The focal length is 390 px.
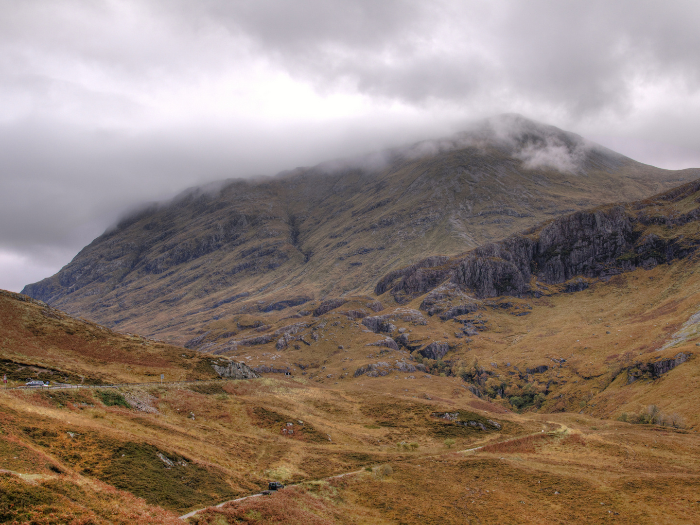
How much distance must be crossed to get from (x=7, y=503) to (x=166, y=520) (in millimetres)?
9693

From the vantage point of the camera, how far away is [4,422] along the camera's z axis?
120ft

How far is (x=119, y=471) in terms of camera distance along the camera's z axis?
35.6 metres

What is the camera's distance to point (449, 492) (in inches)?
2068

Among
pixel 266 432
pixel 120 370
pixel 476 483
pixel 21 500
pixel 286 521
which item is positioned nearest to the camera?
pixel 21 500

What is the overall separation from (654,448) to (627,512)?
31667 millimetres

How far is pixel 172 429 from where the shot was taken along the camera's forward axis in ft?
176

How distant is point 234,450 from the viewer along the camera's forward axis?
55117 millimetres

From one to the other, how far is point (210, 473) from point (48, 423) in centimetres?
1670

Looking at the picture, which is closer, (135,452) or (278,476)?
(135,452)

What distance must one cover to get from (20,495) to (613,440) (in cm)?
8953

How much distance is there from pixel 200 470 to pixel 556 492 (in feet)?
152

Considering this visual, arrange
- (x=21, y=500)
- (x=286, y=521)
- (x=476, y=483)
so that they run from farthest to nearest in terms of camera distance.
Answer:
(x=476, y=483)
(x=286, y=521)
(x=21, y=500)

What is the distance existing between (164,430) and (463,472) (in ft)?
142

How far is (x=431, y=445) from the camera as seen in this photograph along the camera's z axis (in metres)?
73.2

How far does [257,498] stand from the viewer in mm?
39466

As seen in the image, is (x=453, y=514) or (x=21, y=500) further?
(x=453, y=514)

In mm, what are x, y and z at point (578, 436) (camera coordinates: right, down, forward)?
(45278, 34476, 76571)

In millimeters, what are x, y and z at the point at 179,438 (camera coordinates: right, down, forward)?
(-21839, 22601, 51534)

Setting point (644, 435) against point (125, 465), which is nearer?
point (125, 465)

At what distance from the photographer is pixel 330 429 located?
7493 cm

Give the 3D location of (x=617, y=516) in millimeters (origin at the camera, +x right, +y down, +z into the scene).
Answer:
(31873, 30183, 45916)

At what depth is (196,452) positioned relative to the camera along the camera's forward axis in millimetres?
48450
